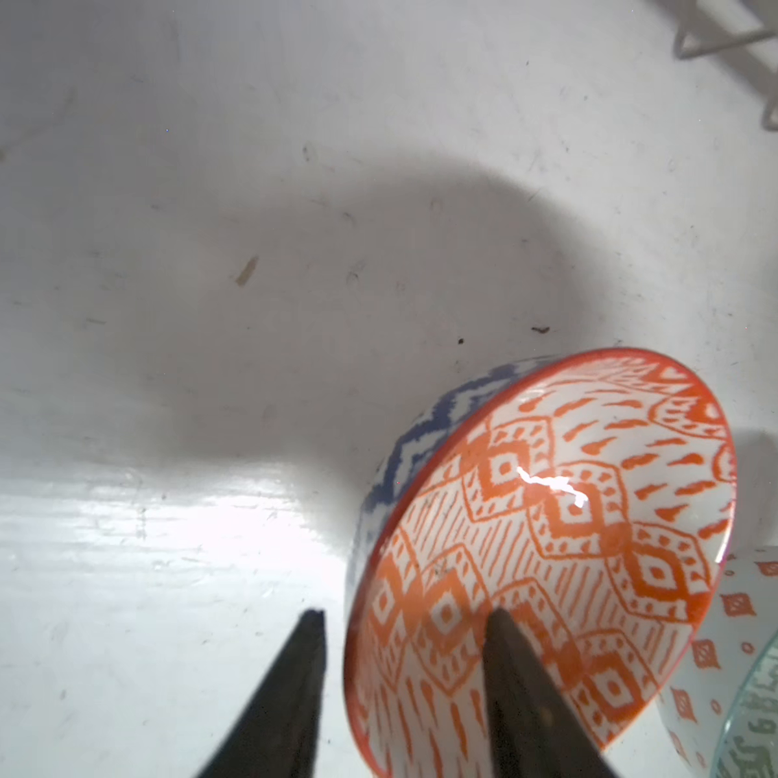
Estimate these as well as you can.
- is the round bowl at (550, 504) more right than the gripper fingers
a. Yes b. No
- a
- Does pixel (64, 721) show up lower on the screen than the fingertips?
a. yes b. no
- a
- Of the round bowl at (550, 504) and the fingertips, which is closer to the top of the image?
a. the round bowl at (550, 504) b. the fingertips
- a
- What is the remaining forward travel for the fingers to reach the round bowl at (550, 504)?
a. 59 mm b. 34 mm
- a
